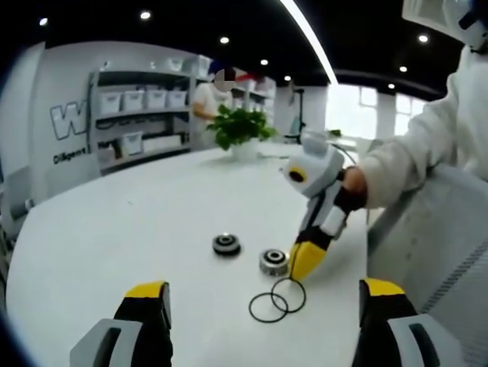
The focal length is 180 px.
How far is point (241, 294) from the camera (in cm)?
19.7
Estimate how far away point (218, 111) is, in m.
0.853
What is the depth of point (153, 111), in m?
1.719
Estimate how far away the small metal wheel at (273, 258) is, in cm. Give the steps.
Actual span ~ 3.7 cm
Endpoints: (273, 249), (273, 276)
Span in the image = 276 - 249 = 27 px
Depth = focal length * actual span / span in the image = 180 * 3.7 / 27 = 24.7 cm
